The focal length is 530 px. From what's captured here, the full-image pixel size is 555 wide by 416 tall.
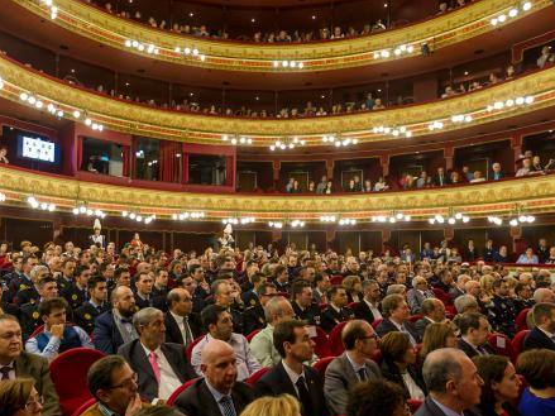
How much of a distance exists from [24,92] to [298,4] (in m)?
11.8

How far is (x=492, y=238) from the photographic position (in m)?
17.1

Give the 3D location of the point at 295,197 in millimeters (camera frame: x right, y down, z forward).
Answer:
(590, -330, 19729)

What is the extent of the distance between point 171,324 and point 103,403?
229 centimetres

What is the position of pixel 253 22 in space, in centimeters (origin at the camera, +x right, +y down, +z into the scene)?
(-107, -750, 2222)

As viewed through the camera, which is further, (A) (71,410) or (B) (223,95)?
(B) (223,95)

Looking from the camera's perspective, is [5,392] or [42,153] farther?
[42,153]

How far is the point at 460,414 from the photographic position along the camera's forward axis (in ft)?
7.69

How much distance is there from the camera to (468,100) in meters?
17.1

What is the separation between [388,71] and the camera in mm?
20029

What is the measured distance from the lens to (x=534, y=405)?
9.20 ft

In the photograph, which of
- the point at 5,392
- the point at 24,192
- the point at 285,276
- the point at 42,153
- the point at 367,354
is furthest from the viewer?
the point at 42,153

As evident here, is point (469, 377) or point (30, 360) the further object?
point (30, 360)

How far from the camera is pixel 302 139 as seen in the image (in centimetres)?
1987

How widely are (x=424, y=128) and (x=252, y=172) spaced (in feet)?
23.3

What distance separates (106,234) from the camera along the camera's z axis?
17.7 meters

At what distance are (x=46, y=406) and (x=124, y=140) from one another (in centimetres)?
1655

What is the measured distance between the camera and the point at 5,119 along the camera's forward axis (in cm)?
1557

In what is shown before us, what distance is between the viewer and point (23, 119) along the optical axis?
16.2 m

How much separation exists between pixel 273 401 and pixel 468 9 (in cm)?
1771

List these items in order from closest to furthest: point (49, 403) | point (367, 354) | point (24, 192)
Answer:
point (49, 403) → point (367, 354) → point (24, 192)

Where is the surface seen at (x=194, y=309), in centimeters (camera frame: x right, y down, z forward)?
(-99, 120, 606)

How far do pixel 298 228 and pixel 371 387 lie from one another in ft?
60.3
